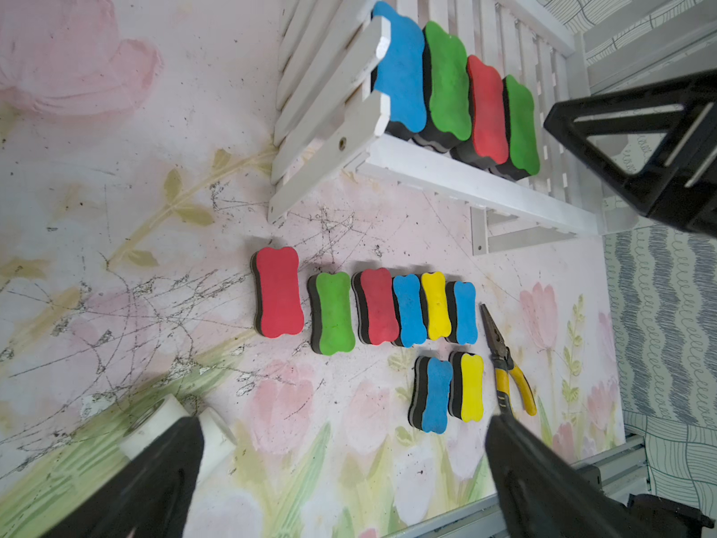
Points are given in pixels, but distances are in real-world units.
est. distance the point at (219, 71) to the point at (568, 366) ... 628mm
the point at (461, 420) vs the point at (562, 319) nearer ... the point at (461, 420)
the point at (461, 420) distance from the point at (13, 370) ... 408mm
